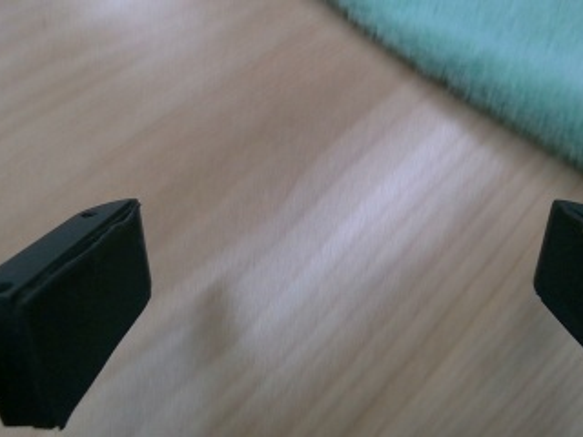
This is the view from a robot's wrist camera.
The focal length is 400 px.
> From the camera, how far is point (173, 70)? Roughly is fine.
About 160 mm.
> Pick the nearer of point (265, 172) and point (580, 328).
Point (580, 328).
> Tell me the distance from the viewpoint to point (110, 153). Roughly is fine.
About 147 mm.
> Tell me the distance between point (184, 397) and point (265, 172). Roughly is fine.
About 74 mm.
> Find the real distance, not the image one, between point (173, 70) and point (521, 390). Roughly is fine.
About 162 mm.
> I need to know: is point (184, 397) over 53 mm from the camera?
Yes.
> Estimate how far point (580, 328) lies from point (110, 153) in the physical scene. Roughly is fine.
About 149 mm.
